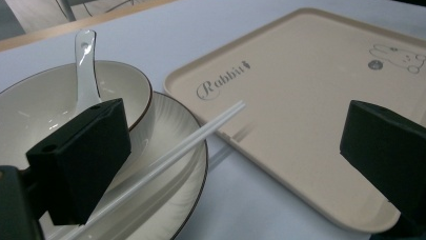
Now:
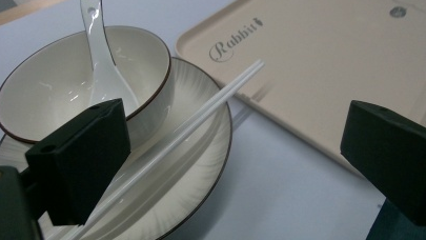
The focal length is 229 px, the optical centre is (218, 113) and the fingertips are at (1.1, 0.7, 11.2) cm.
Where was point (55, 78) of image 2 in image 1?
[36, 106]
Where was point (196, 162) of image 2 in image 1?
[169, 199]
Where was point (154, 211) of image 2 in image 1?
out of view
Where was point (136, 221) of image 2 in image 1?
out of view
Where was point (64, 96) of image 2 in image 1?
[43, 124]
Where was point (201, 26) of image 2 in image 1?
[191, 65]
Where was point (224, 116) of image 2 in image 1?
[201, 154]
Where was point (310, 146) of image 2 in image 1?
[288, 191]
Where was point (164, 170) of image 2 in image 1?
[135, 206]
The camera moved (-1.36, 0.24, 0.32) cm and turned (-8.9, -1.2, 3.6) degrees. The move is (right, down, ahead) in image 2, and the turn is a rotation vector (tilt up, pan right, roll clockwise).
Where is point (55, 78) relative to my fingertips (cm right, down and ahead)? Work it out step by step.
Match in image 1: (36, 106)
Lens distortion: small
Corrected for the turn = (36, 106) rotated by (8.9, 1.2, -3.6) degrees = (40, 82)
Parallax in x = 40 - 55 = -15 px
Pixels from centre = 40 - 218 = -178 px
Depth = (focal length * move right - pixels from centre * move ahead) / parallax = (229 * (-1.36) - (-178) * 0.32) / (-15) = (-311.44 - (-56.96)) / (-15) = -254.48 / (-15) = 17.0 cm
Right of the camera ≈ -12.3 cm
Down from the camera ≈ -2.6 cm
Offset = (right, down, depth) - fingertips = (-12.3, -2.6, 17.0) - (1.1, 0.7, 11.2) = (-13.4, -3.3, 5.8) cm
Between the fingers? no
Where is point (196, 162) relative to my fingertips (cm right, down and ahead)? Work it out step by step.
Match in image 1: (169, 199)
Lens distortion: small
Corrected for the turn = (169, 199) rotated by (8.9, 1.2, -3.6) degrees = (180, 163)
Parallax in x = 180 - 196 = -16 px
Pixels from centre = 180 - 218 = -38 px
Depth = (focal length * move right - pixels from centre * move ahead) / parallax = (229 * (-1.36) - (-38) * 0.32) / (-16) = (-311.44 - (-12.16)) / (-16) = -299.28 / (-16) = 18.7 cm
Right of the camera = (x - centre x) * depth / focal length = (196 - 218) * 18.7 / 229 = -1.8 cm
Down from the camera = (y - centre y) * depth / focal length = (162 - 113) * 18.7 / 229 = 4.0 cm
Offset = (right, down, depth) - fingertips = (-1.8, 4.0, 18.7) - (1.1, 0.7, 11.2) = (-2.9, 3.3, 7.5) cm
Between the fingers? no
